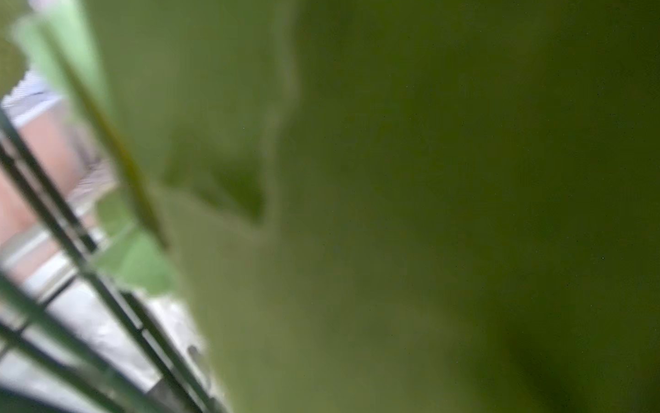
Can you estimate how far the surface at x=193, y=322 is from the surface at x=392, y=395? Approximately 5.0 cm.
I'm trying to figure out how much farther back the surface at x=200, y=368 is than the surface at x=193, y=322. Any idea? Approximately 12.1 cm.
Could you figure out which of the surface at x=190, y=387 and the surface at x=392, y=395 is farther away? The surface at x=190, y=387.
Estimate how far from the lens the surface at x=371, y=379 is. Approximately 7.2 cm.
